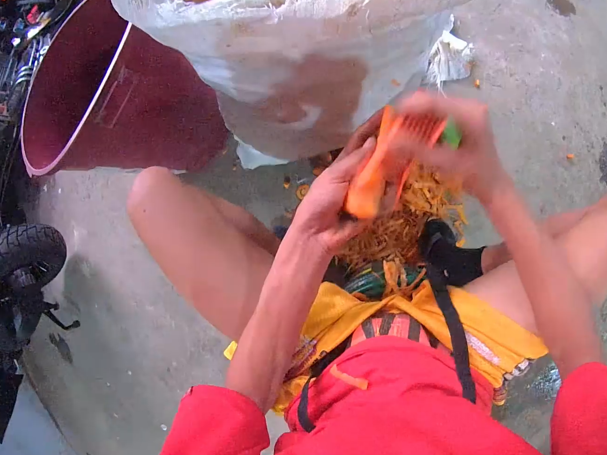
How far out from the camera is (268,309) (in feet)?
1.08

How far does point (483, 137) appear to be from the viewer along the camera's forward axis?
0.22 metres

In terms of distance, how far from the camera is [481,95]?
67.1 centimetres

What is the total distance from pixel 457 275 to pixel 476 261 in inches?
2.06

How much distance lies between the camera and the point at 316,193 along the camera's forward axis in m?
0.31

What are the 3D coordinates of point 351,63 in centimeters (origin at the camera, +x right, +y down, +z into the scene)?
(5.7, -22.3, 34.4)

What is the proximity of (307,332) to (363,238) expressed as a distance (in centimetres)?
41.6

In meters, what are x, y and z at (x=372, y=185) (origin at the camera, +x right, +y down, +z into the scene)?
(0.071, -0.045, 0.293)

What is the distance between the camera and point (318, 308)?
0.41m

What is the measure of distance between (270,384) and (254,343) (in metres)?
0.06

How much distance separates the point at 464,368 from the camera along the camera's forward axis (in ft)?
0.98

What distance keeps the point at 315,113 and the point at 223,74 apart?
17.4cm

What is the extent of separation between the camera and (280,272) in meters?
0.33

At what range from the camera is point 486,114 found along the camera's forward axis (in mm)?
219

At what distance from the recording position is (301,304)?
1.074 ft

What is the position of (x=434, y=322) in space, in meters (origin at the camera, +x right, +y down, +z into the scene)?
(0.178, 0.131, 0.354)

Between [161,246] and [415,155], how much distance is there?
1.078 feet

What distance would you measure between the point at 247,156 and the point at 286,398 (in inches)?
23.97
